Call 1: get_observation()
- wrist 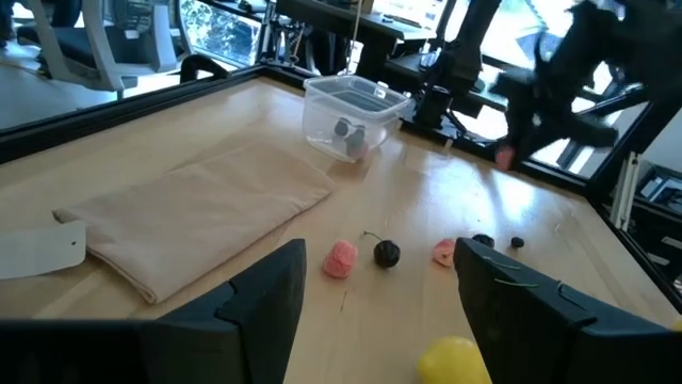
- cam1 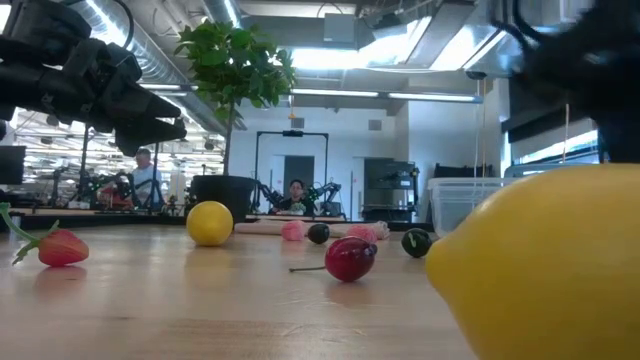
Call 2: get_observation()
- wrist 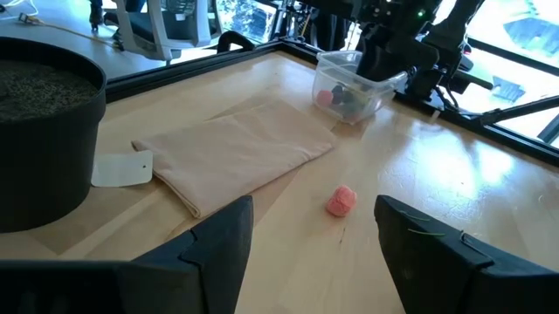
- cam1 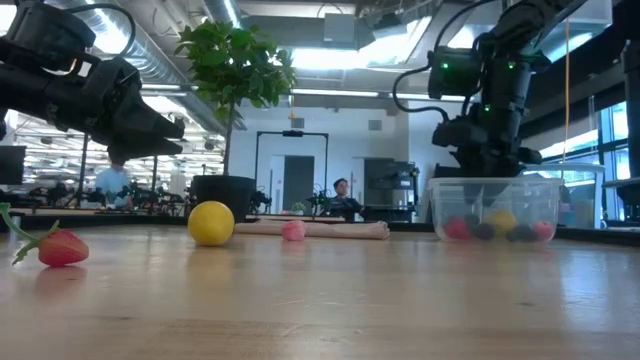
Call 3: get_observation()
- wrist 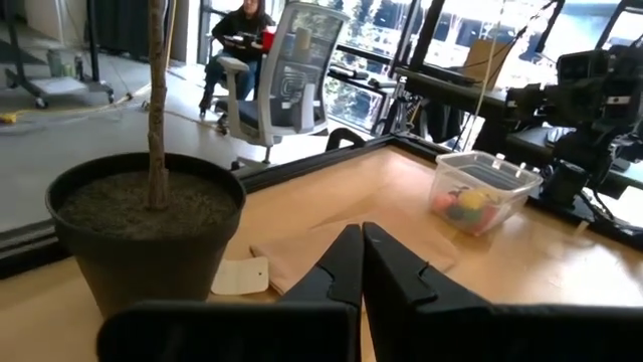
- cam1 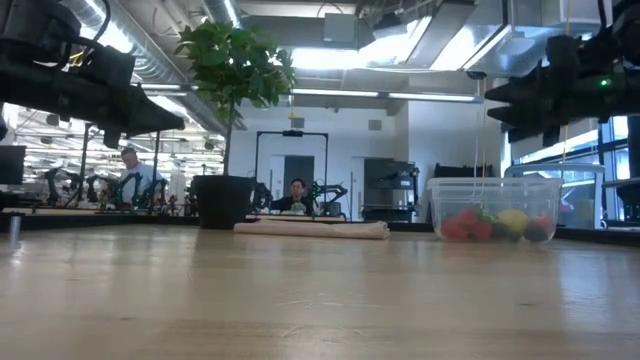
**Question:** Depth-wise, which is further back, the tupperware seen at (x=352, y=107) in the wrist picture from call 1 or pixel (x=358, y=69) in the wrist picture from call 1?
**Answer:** pixel (x=358, y=69) in the wrist picture from call 1

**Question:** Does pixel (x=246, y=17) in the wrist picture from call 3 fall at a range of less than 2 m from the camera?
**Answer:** no

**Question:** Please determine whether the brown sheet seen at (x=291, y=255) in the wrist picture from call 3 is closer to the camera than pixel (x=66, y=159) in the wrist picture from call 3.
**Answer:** yes

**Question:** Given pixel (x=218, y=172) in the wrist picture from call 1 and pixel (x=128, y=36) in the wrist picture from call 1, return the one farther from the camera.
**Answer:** pixel (x=128, y=36) in the wrist picture from call 1

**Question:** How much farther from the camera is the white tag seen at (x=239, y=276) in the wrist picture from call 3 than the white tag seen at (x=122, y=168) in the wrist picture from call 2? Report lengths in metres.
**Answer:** 0.040 m

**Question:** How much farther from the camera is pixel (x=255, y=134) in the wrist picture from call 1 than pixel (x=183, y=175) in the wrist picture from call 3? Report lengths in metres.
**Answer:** 0.214 m

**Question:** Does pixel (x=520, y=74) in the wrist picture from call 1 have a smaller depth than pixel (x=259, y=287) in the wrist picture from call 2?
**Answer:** no

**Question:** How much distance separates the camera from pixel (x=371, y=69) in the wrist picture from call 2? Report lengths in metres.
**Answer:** approximately 0.452 m

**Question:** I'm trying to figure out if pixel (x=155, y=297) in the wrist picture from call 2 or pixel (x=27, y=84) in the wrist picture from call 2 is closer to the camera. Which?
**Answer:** pixel (x=155, y=297) in the wrist picture from call 2

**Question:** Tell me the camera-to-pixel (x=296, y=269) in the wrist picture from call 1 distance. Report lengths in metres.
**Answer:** approximately 0.094 m

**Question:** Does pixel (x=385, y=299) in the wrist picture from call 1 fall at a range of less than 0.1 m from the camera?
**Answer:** no

